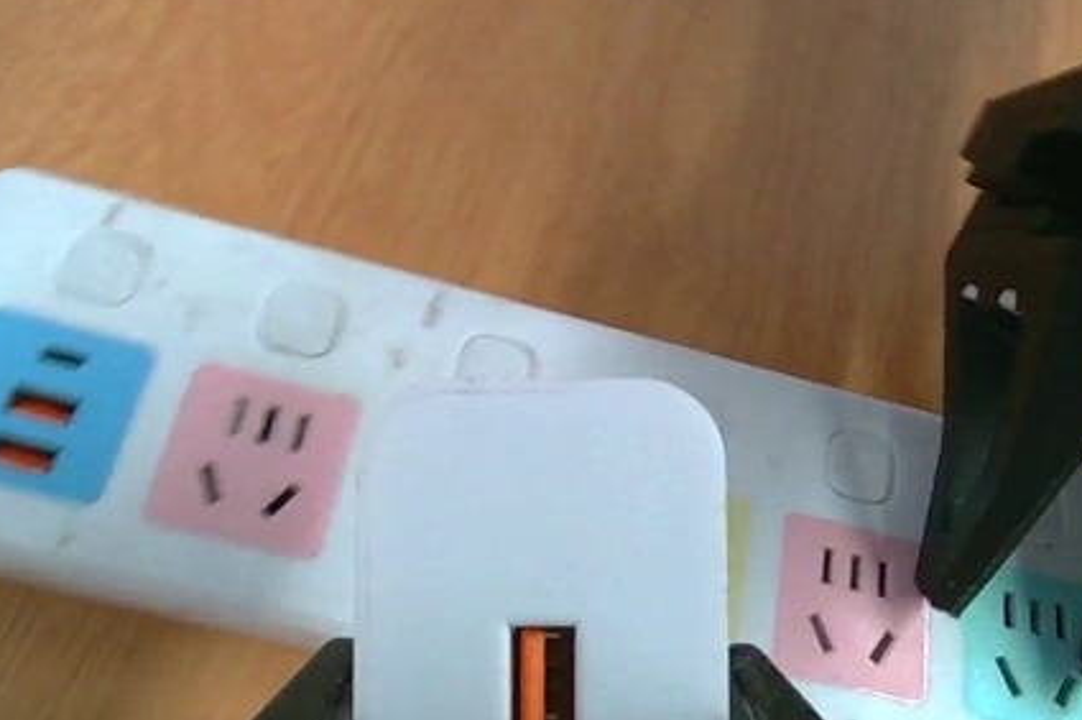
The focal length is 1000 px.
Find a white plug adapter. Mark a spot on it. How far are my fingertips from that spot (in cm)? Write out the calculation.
Where the fingertips would meet: at (544, 698), depth ~ 9.5 cm
White plug adapter: at (542, 524), depth ~ 7.7 cm
Ahead = object depth - fingertip depth = 7.7 - 9.5 = -1.8 cm
Right of the fingertips ~ 0.0 cm
Down from the fingertips ~ -2.0 cm
Distance = sqrt(ahead**2 + right**2 + down**2) = sqrt((-1.8)**2 + 0.0**2 + (-2.0)**2) = 2.7 cm
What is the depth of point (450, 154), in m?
0.266
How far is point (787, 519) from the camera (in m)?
0.211
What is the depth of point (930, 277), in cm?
28.1
